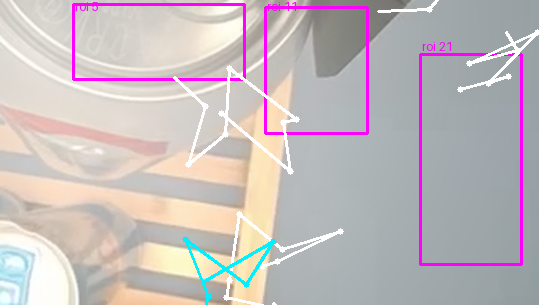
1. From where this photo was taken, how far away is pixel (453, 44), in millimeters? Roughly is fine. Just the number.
322
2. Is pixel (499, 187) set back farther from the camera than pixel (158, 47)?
Yep.
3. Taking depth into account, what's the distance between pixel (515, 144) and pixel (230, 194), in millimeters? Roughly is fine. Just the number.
155
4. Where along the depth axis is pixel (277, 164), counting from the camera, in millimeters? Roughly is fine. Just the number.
302
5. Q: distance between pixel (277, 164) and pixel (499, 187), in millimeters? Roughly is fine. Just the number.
120
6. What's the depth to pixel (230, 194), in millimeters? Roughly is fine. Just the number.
315
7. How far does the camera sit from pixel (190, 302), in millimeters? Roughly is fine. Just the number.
303
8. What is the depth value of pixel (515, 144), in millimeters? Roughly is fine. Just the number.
329
